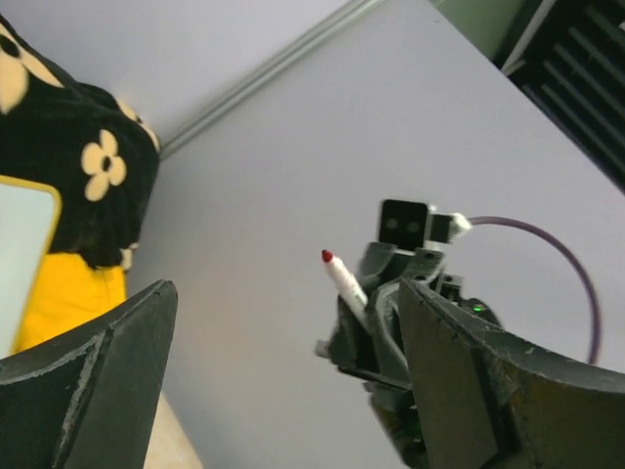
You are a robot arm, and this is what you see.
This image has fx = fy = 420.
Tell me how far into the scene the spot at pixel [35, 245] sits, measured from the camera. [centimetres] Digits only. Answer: 36.7
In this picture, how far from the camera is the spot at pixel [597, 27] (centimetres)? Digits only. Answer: 280.3
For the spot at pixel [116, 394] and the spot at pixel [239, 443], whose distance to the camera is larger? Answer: spot at pixel [239, 443]
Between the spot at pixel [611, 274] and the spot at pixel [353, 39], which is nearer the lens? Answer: spot at pixel [611, 274]
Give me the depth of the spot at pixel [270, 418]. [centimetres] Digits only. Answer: 84.4
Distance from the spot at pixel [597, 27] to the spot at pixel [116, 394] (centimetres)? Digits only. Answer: 356.3
